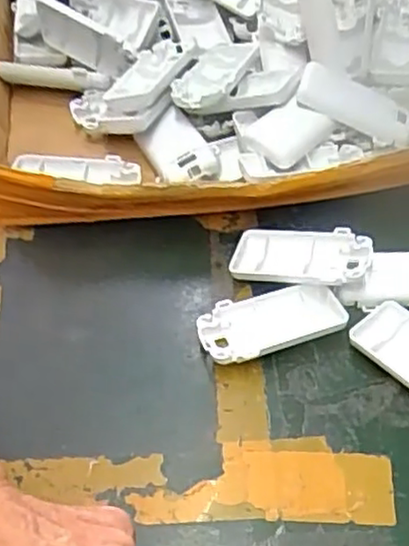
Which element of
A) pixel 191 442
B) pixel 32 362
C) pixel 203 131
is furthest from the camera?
pixel 203 131

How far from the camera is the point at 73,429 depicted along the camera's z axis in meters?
0.407

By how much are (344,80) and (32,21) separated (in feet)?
0.904

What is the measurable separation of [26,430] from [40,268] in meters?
0.140

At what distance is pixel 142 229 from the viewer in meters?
0.527

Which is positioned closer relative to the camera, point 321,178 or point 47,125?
point 321,178

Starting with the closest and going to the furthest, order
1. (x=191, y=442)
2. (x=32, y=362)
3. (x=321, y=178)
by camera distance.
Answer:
1. (x=191, y=442)
2. (x=32, y=362)
3. (x=321, y=178)

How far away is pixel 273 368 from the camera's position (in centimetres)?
43.1

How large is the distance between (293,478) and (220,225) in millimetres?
215

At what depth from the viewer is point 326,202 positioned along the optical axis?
0.524m

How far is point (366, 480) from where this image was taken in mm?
373

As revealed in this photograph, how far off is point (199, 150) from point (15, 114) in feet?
0.583

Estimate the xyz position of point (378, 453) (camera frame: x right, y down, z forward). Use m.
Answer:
(0.105, 0.108, 0.385)

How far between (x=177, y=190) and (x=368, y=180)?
0.139 meters

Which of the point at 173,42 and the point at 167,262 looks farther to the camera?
the point at 173,42

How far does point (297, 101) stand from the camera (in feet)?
1.744

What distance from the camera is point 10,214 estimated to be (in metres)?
0.513

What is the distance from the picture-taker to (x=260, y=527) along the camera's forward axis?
35.9cm

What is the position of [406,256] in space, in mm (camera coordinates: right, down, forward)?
(144, -11, 472)

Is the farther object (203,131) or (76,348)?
(203,131)

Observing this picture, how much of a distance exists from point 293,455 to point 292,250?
15.9cm

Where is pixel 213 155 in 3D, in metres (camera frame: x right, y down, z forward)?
(0.009, -0.085, 0.530)

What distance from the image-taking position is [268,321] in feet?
1.464
